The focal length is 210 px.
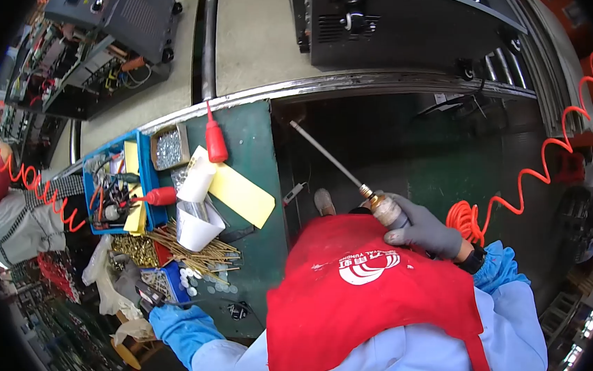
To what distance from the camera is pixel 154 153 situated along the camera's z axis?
1.660 feet

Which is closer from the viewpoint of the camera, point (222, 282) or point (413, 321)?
point (413, 321)

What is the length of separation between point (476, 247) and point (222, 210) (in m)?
0.565

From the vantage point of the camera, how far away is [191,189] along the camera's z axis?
48.8 centimetres

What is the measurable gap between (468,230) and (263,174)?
491 millimetres

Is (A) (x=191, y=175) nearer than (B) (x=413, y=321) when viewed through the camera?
No

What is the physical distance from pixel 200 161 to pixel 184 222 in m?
0.156

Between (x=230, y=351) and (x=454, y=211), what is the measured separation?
1.596 feet

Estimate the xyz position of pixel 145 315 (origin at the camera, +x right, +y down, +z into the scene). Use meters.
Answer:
(-0.336, 0.286, 0.316)

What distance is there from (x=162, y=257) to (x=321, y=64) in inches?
27.08

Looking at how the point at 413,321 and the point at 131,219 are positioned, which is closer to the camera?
the point at 413,321

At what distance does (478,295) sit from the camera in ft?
0.477

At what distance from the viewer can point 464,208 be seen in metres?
0.351

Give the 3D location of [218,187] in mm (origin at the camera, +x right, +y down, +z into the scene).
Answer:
(-200, 6, 526)

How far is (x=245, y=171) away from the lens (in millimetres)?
519

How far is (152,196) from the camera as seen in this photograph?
44.1cm

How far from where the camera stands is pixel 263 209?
20.30 inches

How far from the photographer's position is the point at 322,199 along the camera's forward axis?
124.0cm

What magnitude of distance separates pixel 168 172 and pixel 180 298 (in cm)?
36.9

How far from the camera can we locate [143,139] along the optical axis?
1.533ft

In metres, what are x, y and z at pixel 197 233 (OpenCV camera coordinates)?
(-0.241, 0.115, 0.469)
